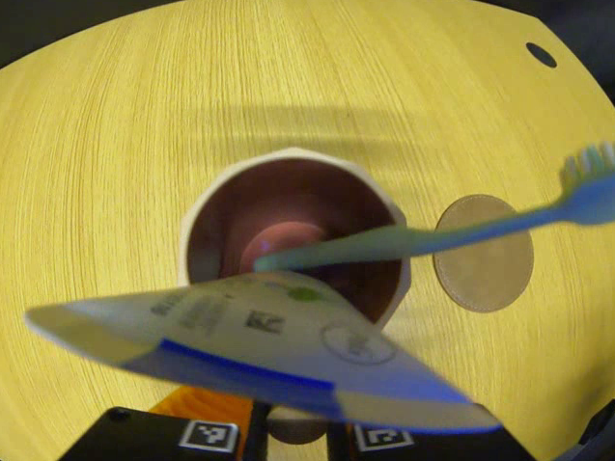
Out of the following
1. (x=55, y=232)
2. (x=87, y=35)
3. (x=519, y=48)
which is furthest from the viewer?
(x=519, y=48)

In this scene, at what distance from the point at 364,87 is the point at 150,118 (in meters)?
0.181

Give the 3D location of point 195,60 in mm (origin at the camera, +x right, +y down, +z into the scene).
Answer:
(-103, -176, 225)

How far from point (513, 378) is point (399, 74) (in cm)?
31.8

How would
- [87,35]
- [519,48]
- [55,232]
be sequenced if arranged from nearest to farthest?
[55,232] → [87,35] → [519,48]

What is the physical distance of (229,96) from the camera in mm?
218

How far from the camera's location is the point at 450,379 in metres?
0.182

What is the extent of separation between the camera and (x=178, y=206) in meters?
0.196

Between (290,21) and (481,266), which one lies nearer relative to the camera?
(481,266)

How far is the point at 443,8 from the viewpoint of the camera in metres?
0.270

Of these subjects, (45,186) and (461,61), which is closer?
(45,186)

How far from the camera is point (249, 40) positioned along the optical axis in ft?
0.764

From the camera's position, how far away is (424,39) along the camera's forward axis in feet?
0.819

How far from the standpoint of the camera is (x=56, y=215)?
0.611 feet

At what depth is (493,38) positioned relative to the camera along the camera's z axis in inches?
10.50

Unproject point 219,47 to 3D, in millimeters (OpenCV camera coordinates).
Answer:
(-83, -194, 230)

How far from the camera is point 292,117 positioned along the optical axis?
0.710ft

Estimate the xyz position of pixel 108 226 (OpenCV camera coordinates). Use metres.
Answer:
(-0.145, -0.001, 0.189)

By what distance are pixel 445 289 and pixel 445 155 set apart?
0.383 ft

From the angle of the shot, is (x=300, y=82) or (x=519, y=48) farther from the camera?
(x=519, y=48)

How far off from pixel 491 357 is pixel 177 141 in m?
0.307

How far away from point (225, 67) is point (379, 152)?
0.519ft

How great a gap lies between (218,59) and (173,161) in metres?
0.122
